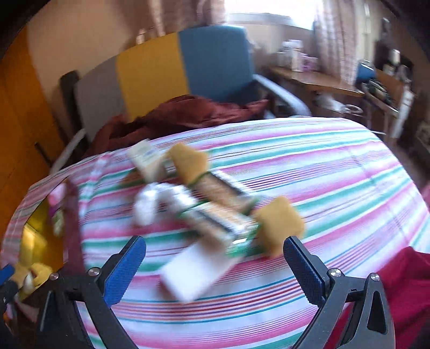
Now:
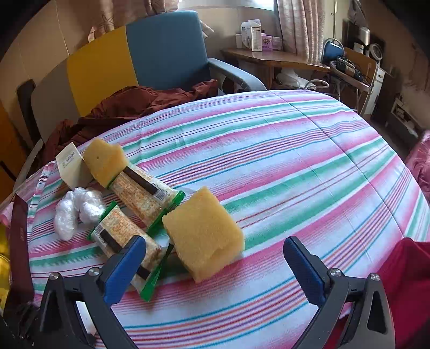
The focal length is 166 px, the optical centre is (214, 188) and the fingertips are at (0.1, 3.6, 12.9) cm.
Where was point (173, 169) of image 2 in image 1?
[247, 178]
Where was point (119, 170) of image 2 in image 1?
[203, 172]
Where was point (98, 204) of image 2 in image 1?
[189, 197]
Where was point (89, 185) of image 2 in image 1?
[165, 180]
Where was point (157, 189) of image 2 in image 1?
[240, 191]
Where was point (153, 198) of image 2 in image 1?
[238, 198]
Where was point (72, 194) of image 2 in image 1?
[156, 186]
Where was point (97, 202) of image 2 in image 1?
[187, 195]
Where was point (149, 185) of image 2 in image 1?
[234, 187]
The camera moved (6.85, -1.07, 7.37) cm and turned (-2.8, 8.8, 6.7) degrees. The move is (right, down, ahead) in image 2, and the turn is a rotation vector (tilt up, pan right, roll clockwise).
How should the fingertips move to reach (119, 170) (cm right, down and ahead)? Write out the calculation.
Match in image 1: (203, 172)
Lens distortion: too large to triangulate
Depth ≈ 20.9 cm
Right of the camera ≈ -13.5 cm
Down from the camera ≈ -2.5 cm
Offset = (right, down, depth) − fingertips = (-13.5, -2.5, 20.9) − (0.1, 3.6, 12.9) = (-13.6, -6.1, 8.0) cm
Would closing now pinch that exact spot? no
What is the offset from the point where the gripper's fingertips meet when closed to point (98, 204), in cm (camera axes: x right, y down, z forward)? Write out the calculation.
Match in image 1: (189, 197)
Lens distortion: too large to triangulate
Depth ≈ 17.6 cm
Right of the camera ≈ -15.0 cm
Down from the camera ≈ 2.1 cm
Offset = (right, down, depth) − fingertips = (-15.0, 2.1, 17.6) − (0.1, 3.6, 12.9) = (-15.1, -1.5, 4.7) cm
Would closing now pinch that exact spot? no
